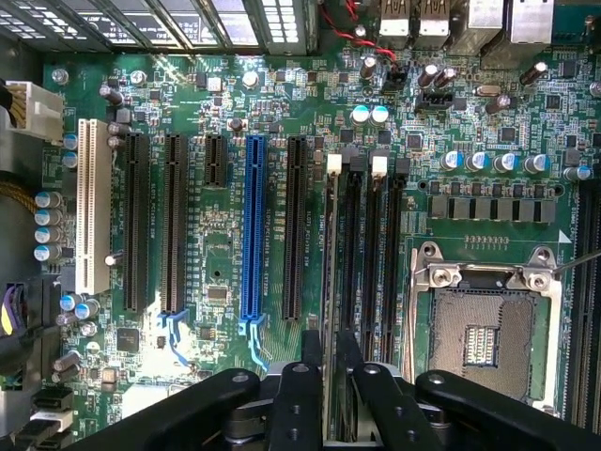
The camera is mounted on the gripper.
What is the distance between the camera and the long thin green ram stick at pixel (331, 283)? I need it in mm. 186 mm.
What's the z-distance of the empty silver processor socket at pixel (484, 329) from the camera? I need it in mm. 183 mm.
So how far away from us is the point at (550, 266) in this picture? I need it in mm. 182 mm.
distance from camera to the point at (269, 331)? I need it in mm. 191 mm.
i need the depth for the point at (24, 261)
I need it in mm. 189 mm.
